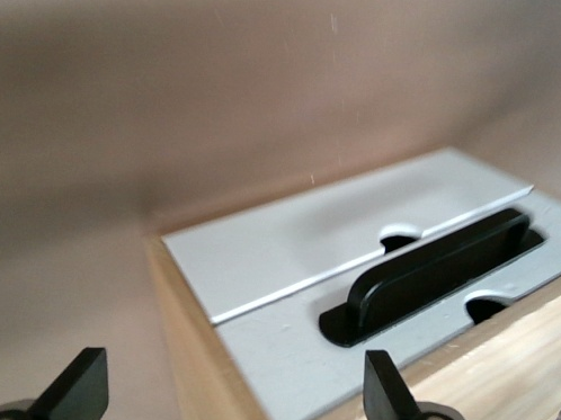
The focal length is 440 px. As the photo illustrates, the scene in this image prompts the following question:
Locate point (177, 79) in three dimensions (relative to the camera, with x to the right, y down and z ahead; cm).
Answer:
(-7.3, -9.3, 30.4)

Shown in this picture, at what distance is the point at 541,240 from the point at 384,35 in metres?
0.214

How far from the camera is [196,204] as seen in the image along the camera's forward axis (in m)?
0.364

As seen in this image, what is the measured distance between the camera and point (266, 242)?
1.166 ft

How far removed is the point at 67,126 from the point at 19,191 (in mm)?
54

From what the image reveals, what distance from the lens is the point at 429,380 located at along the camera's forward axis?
0.821 ft

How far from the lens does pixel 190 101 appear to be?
318 mm

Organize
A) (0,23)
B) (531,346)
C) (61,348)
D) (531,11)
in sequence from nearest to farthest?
(0,23) → (531,346) → (61,348) → (531,11)

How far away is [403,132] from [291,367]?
0.298 meters

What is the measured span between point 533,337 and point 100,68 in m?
0.344

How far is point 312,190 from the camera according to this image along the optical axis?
424 mm

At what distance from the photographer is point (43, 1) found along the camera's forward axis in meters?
0.239

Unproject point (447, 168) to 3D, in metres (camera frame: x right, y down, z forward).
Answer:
(0.171, -0.043, 0.452)

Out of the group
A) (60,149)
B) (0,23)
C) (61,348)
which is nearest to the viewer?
(0,23)

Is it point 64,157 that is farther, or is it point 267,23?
point 267,23

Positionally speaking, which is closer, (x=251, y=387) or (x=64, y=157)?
(x=251, y=387)

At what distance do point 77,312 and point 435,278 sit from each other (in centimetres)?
27.7

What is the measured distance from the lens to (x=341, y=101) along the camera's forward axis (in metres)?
0.396

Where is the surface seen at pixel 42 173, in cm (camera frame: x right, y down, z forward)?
(-16.0, -2.4, 28.5)

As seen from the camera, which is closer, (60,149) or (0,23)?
(0,23)

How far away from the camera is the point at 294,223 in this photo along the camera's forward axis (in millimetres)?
378

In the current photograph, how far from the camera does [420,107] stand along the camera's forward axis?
1.506 feet

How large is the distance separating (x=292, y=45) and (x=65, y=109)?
0.175 m
